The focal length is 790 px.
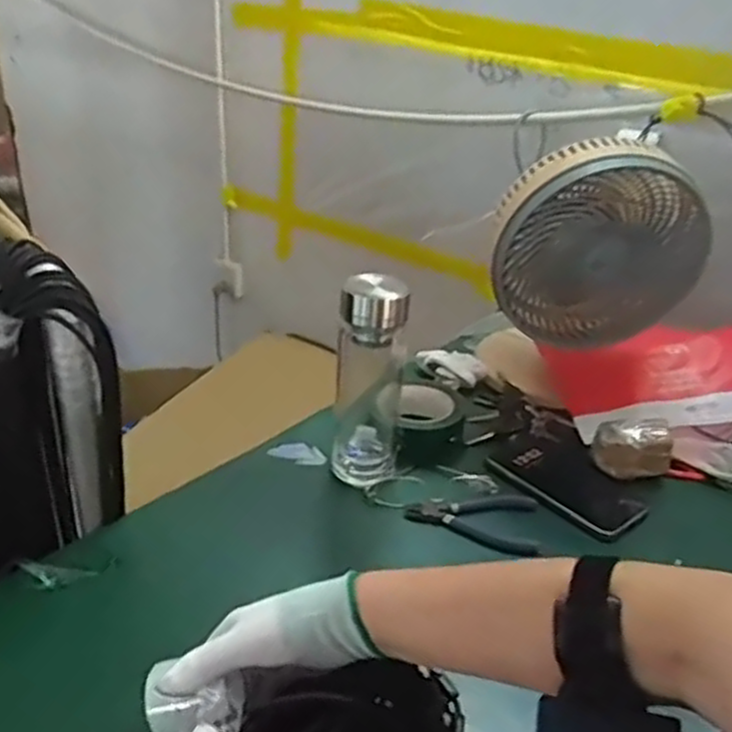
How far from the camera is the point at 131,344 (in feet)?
7.120

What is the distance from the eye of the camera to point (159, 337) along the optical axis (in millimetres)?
2121

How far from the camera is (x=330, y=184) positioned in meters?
1.620

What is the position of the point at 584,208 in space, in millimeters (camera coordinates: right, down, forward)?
(220, -159, 793)

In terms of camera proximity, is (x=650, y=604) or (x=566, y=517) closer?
(x=650, y=604)

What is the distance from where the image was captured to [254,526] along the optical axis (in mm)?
750

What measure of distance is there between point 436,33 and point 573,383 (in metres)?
0.738

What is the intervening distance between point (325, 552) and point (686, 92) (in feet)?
2.741

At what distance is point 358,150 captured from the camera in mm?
1493

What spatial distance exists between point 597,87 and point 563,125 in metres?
0.073

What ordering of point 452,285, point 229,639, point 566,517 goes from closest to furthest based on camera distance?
point 229,639 → point 566,517 → point 452,285

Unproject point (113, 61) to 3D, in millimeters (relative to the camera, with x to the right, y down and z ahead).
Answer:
(-568, -684, 1778)

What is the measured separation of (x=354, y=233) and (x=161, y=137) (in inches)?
22.20

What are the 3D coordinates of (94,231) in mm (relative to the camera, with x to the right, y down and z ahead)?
(-709, -352, 2065)

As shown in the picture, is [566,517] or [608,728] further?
[566,517]

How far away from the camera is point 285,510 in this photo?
0.767 m

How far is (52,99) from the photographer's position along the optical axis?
1957 millimetres

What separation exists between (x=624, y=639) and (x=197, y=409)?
3.802 feet

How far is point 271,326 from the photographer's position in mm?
1837

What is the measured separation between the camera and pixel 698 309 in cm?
122.6

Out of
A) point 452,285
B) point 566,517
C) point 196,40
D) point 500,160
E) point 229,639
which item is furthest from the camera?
point 196,40

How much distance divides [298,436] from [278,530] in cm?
12.4

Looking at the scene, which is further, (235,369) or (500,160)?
(235,369)
